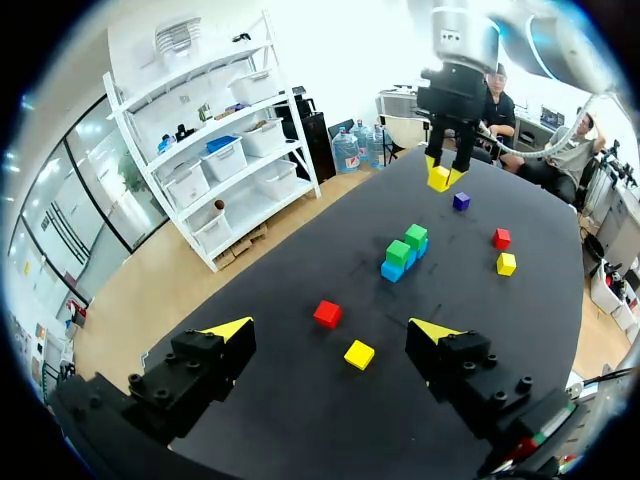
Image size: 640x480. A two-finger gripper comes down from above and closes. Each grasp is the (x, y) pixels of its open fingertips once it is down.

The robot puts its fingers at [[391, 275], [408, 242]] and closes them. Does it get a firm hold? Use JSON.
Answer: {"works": false, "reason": "blocked"}

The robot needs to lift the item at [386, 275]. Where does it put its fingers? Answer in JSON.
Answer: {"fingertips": [[382, 255], [409, 269]]}

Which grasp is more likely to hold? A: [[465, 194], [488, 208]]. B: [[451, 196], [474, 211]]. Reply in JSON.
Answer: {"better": "B", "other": "misses"}

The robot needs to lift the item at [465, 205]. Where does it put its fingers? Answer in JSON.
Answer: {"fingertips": [[451, 197], [468, 213]]}

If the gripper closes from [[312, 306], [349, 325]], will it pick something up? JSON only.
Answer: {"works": true}

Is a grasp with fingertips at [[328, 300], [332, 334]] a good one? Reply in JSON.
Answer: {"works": true}

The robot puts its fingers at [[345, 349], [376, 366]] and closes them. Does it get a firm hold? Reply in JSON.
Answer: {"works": true}

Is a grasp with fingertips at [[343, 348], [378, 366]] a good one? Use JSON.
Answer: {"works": true}

